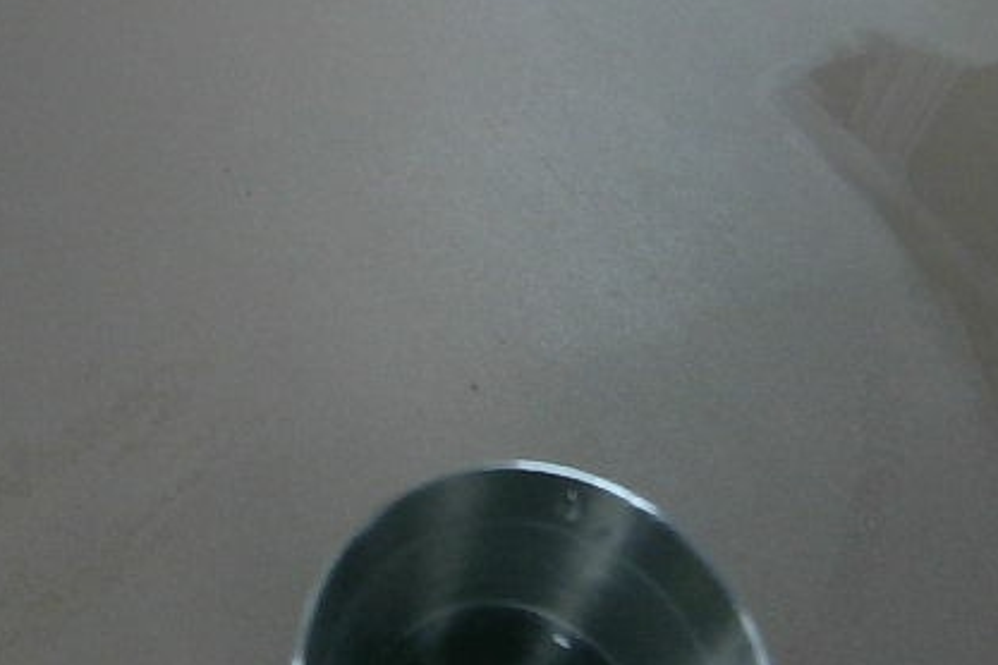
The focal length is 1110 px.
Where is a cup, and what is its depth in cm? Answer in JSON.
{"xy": [515, 627], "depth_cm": 13.3}
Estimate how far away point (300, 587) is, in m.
0.230
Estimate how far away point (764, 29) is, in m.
0.367
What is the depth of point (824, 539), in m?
0.248
